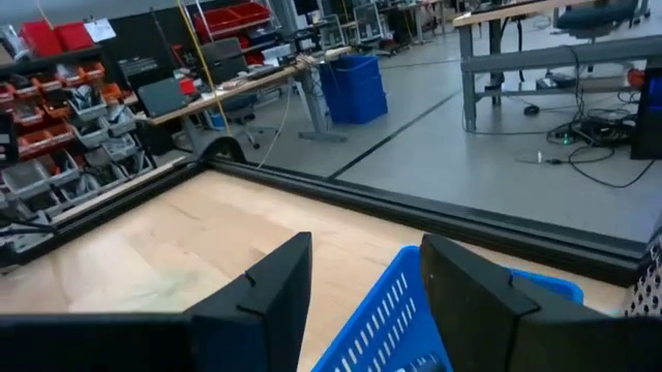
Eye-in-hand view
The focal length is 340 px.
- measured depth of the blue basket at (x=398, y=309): 0.244 m
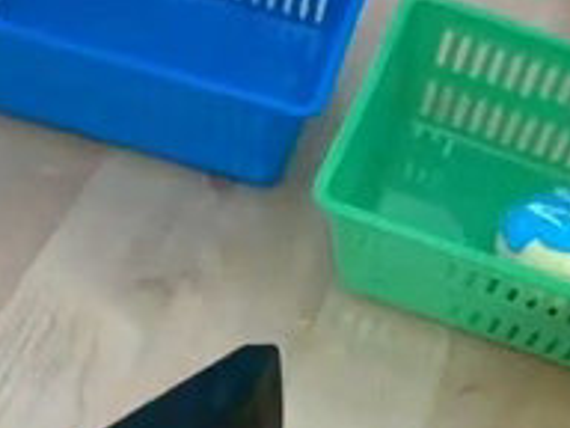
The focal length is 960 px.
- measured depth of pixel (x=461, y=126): 0.379 m
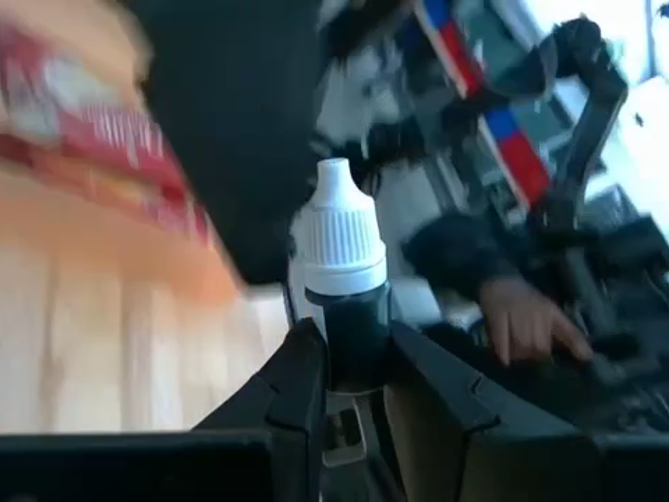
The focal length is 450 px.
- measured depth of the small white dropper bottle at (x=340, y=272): 0.090 m
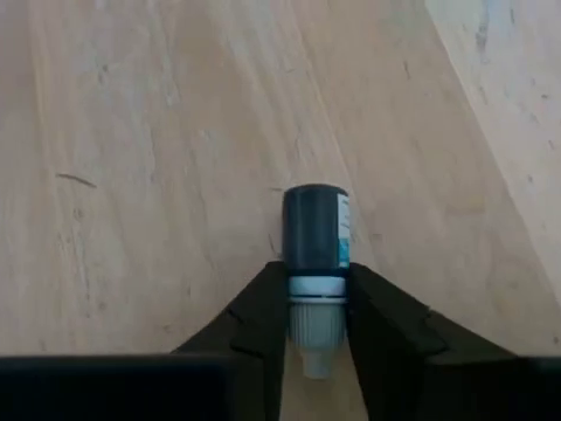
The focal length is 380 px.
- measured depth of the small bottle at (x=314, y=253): 0.094 m
